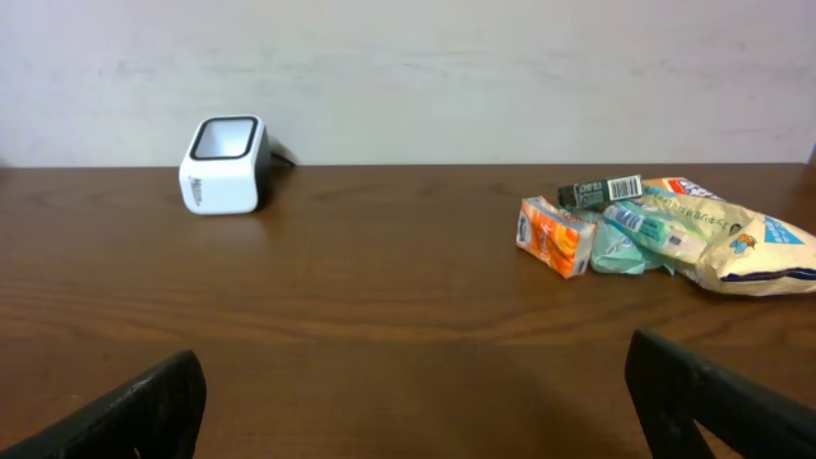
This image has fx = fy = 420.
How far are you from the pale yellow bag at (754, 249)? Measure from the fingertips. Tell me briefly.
About 0.336m from the pale yellow bag at (754, 249).
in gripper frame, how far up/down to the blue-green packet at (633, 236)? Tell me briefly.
The gripper should go 0.087m down.
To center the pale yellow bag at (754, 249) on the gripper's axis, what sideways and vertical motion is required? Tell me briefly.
It's 0.259m right and 0.070m down.
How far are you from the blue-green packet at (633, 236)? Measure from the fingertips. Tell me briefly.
About 0.339m from the blue-green packet at (633, 236).
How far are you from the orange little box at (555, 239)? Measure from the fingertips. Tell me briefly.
About 0.306m from the orange little box at (555, 239).
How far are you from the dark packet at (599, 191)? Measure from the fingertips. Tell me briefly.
About 0.357m from the dark packet at (599, 191).
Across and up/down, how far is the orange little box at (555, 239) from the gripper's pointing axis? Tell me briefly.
Move 0.133m right and 0.091m down.
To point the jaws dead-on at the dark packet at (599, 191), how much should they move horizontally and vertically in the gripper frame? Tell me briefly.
Move the gripper 0.184m right and 0.060m down.
